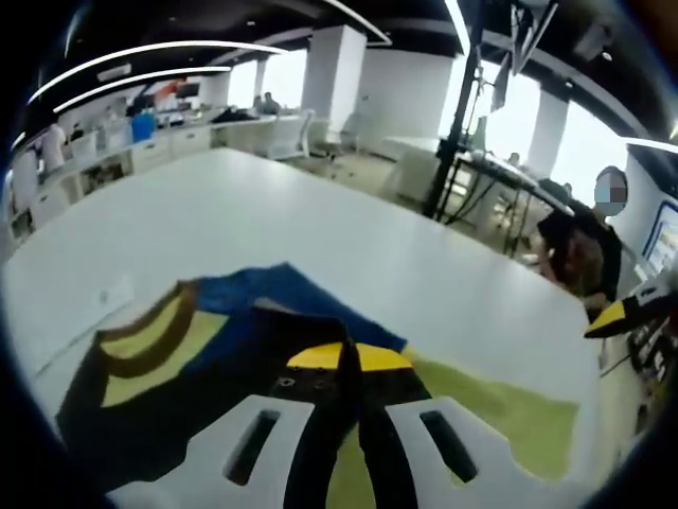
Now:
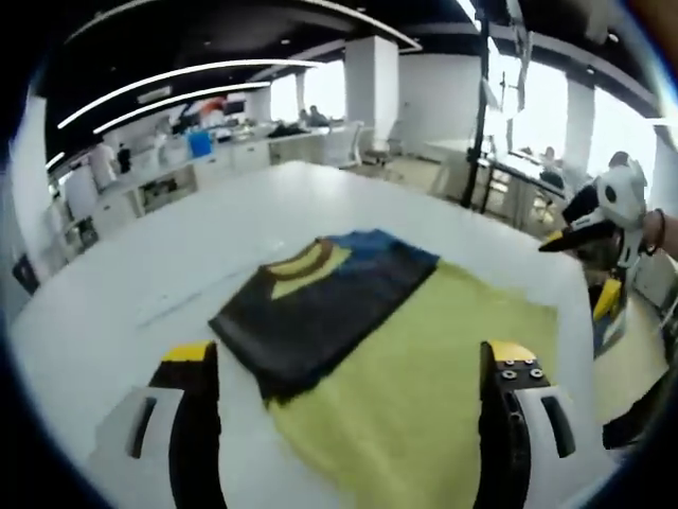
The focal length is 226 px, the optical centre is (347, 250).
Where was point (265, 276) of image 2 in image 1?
[98, 358]
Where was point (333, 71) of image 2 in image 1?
[295, 59]
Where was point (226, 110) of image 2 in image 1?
[179, 93]
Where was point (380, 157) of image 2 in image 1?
[330, 150]
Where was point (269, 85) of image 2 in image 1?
[230, 70]
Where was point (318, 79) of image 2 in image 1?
[279, 66]
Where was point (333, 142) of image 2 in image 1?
[280, 131]
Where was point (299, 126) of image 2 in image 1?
[247, 112]
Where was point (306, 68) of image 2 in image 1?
[270, 54]
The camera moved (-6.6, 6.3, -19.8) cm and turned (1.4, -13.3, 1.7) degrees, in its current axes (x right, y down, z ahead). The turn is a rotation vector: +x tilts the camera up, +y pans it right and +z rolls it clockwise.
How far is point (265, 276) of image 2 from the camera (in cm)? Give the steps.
Same point in image 1: (98, 358)
Lens distortion: too large to triangulate
Estimated depth ≈ 32.3 cm
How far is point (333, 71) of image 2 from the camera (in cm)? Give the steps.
Same point in image 1: (295, 59)
Lens distortion: too large to triangulate
Estimated depth ≈ 419.6 cm
